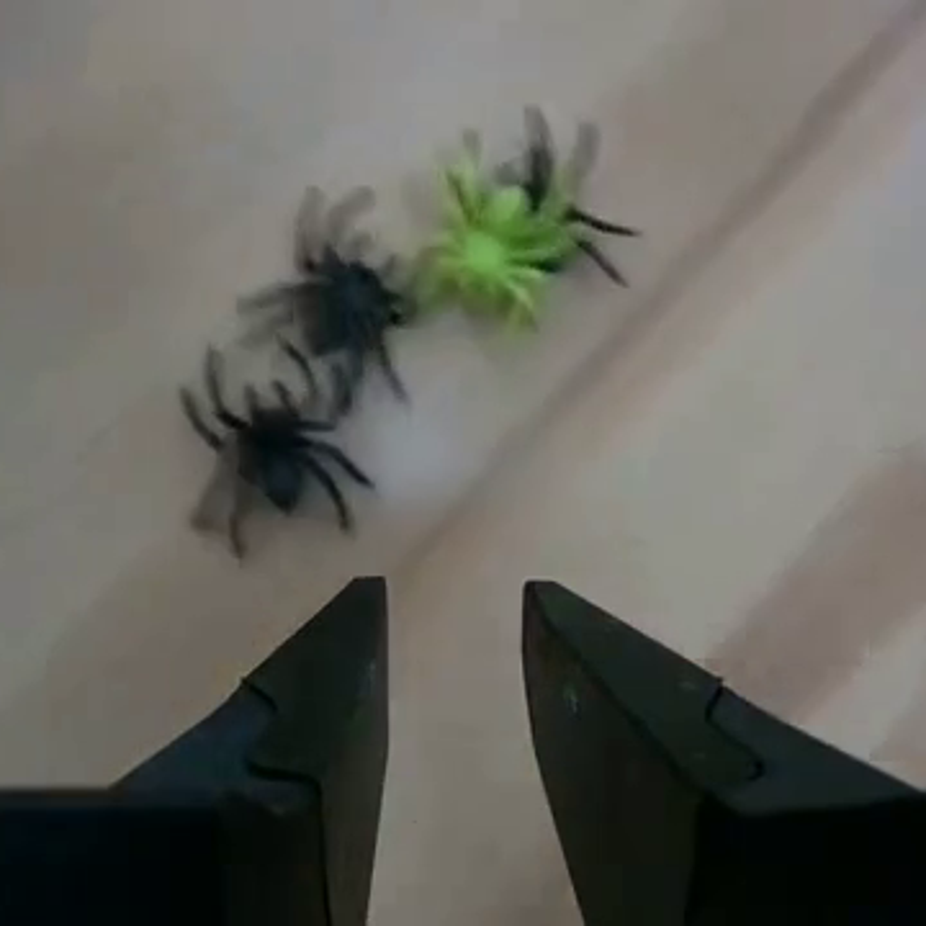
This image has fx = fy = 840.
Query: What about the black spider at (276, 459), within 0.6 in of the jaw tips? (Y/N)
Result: N
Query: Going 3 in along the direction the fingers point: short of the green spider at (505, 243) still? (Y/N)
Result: N
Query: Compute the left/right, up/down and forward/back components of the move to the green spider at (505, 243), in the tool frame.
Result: right 0.4 in / up 1.7 in / forward 1.8 in
